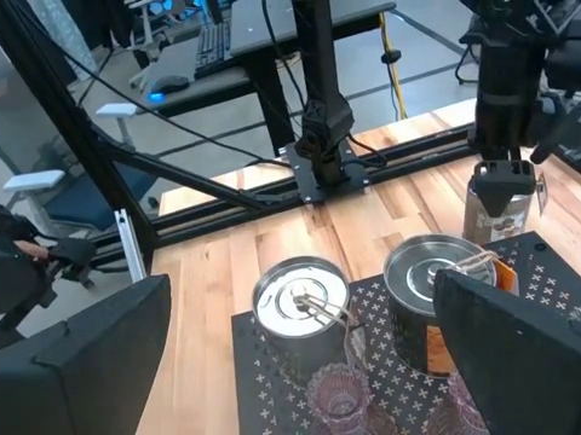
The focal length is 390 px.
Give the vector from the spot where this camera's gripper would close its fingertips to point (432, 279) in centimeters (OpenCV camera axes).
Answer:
(9.8, 2.6, 18.1)

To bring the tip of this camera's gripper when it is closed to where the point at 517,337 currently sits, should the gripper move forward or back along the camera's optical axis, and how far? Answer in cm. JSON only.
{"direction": "back", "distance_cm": 3.2}

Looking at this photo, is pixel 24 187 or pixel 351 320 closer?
pixel 351 320

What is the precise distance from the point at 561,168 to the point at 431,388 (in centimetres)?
52.0

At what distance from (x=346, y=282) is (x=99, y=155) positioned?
484 mm

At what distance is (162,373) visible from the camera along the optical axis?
532 mm

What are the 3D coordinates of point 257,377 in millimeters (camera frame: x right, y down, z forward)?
(-31, 145, 351)

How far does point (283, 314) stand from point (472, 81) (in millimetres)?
2761

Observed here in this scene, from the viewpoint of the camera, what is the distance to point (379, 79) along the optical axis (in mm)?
2880

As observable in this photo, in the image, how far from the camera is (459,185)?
68.0cm

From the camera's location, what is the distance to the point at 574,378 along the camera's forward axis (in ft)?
0.216

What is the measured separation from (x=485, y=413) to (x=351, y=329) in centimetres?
19.7

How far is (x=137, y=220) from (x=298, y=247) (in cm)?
29.3

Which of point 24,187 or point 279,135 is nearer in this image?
point 279,135

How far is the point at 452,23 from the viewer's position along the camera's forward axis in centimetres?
326.6

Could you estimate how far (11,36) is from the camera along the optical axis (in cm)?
48.3

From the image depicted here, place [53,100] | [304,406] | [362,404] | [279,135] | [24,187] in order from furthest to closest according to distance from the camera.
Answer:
[24,187]
[279,135]
[53,100]
[304,406]
[362,404]

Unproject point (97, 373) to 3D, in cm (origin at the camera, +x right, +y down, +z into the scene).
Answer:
(-3.4, 2.7, 6.6)

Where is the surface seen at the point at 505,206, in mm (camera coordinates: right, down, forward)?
(254, -14, 478)

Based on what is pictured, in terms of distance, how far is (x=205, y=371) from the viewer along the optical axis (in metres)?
0.521

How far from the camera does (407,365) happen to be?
33.2cm

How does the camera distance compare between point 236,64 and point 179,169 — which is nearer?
point 179,169

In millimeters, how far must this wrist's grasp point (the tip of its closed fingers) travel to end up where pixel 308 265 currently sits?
210

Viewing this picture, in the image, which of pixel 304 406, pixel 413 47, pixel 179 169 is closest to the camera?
pixel 304 406

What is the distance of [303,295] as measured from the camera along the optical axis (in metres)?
0.297

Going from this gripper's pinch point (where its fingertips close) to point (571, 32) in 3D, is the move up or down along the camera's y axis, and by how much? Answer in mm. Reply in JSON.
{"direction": "up", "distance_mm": 180}

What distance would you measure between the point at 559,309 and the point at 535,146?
185mm
